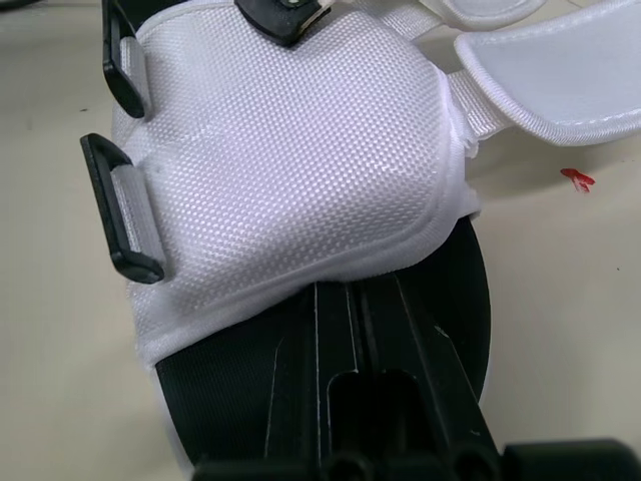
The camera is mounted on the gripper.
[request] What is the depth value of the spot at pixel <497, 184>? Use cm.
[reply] 13.5 cm from the camera.
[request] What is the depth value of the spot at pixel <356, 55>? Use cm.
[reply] 9.2 cm from the camera.
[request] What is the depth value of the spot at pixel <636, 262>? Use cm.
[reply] 11.9 cm from the camera.
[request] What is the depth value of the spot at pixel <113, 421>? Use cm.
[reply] 8.7 cm from the camera.
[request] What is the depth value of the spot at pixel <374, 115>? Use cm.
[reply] 8.5 cm from the camera.
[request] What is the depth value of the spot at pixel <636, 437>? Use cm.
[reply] 9.1 cm from the camera.
